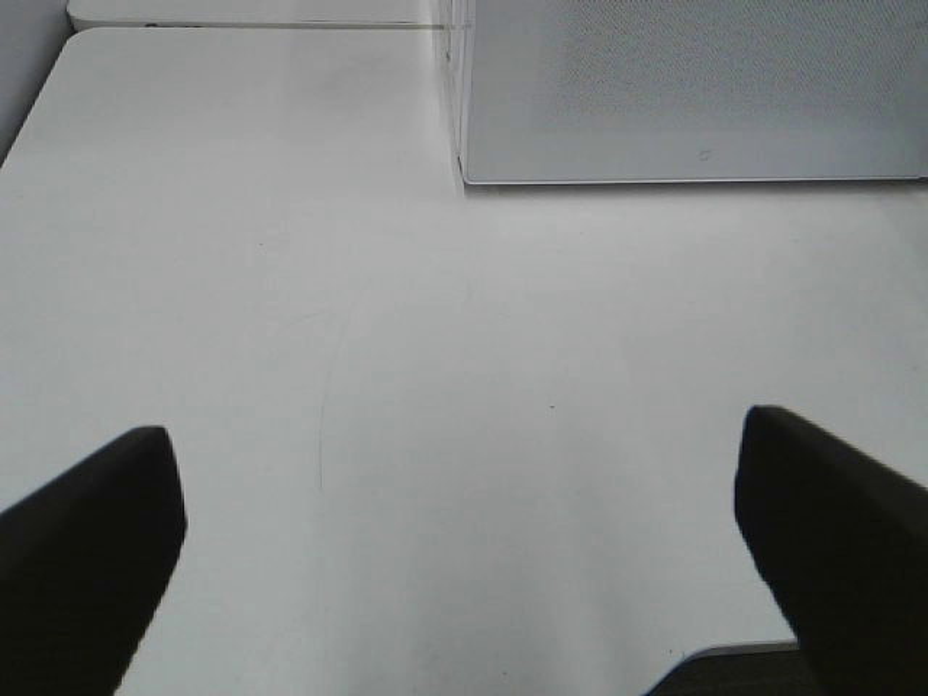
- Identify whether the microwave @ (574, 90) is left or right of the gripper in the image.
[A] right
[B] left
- [A]
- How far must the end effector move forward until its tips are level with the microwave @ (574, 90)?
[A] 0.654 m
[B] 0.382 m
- [B]
